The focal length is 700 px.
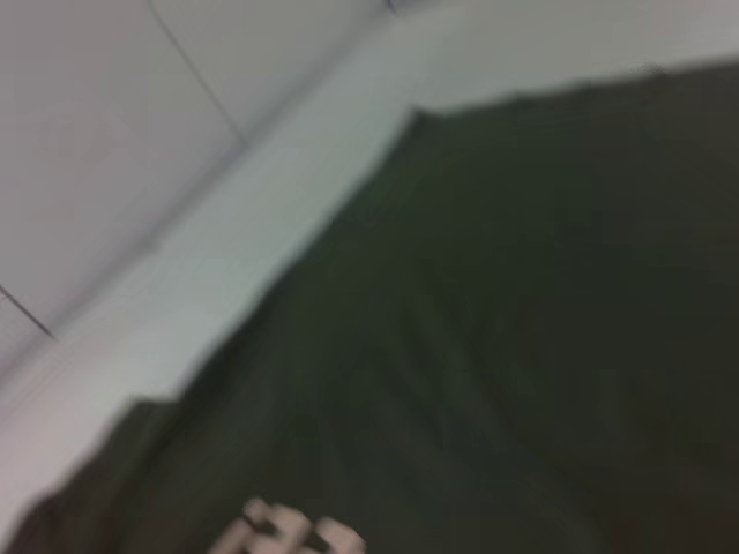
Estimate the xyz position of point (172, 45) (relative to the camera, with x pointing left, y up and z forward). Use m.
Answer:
(0.278, 0.320, 0.963)

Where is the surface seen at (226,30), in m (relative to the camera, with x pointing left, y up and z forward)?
(0.216, 0.361, 1.020)

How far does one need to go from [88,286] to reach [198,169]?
0.227 metres

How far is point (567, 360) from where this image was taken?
0.409 meters

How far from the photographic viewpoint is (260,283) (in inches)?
26.79

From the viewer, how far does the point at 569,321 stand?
0.431 metres

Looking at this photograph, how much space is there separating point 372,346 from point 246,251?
289 millimetres

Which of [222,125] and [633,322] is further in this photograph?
[222,125]

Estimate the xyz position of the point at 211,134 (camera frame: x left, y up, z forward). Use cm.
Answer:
(23.9, 21.1, 102.1)

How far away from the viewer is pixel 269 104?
1.088 m

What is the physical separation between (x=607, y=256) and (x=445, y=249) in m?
0.139

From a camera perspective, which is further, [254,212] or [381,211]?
[254,212]

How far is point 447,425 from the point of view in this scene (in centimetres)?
41.8

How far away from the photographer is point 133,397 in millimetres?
639

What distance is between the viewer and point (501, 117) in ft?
2.251

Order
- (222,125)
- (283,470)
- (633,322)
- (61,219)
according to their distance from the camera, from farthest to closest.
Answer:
(222,125) > (61,219) > (283,470) > (633,322)

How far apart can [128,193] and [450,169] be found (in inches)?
19.24

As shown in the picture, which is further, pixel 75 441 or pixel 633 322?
pixel 75 441

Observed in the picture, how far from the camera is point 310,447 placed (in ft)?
1.524

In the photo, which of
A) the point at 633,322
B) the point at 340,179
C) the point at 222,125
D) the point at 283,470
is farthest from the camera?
the point at 222,125

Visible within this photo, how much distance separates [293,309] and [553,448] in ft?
0.976

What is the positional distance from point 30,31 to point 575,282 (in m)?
0.719

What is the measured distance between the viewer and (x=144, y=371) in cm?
66.3
